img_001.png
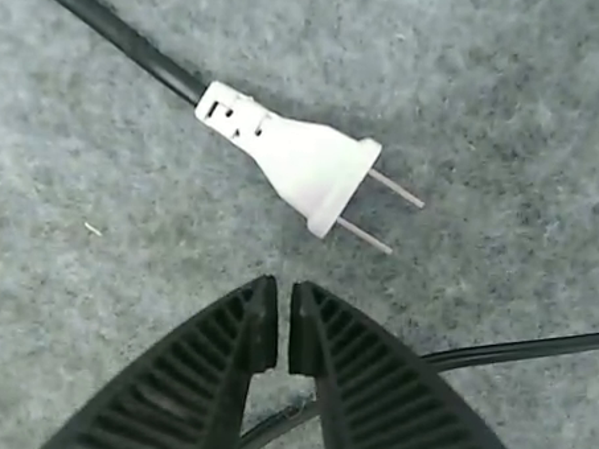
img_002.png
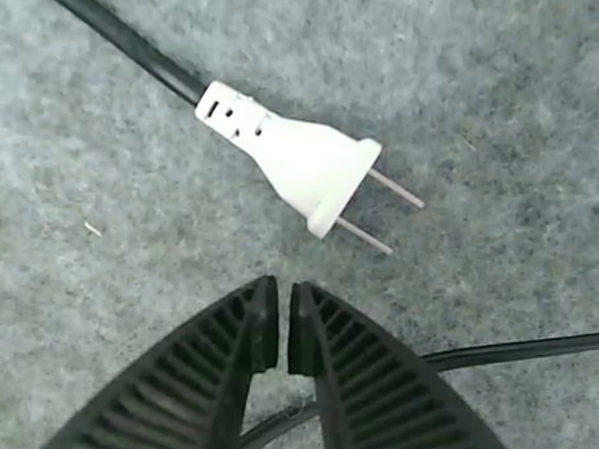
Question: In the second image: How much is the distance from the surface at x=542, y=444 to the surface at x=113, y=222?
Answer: roughly 118 millimeters

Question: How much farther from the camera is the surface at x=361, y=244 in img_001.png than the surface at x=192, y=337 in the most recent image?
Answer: 33 millimeters

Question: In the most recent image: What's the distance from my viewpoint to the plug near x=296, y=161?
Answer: roughly 128 millimeters

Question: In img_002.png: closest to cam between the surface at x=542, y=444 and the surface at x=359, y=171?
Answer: the surface at x=359, y=171

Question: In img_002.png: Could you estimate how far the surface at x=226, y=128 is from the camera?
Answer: roughly 131 millimeters

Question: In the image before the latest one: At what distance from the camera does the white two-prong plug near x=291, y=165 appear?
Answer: roughly 128 millimeters

